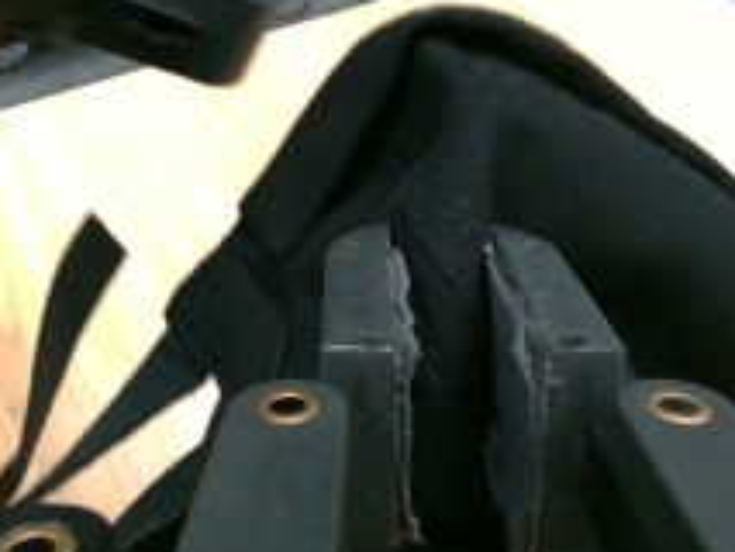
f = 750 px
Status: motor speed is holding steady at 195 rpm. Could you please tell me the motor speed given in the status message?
195 rpm
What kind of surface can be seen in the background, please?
It is a light, wood-coloured surface.
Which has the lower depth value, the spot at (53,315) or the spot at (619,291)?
the spot at (619,291)
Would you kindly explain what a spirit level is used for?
A spirit level is used to check whether a surface is perfectly horizontal or vertical.
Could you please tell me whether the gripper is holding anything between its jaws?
The jaws are open with a gap between them, so the gripper does not appear to be gripping anything.
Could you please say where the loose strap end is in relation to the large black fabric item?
To the left of it
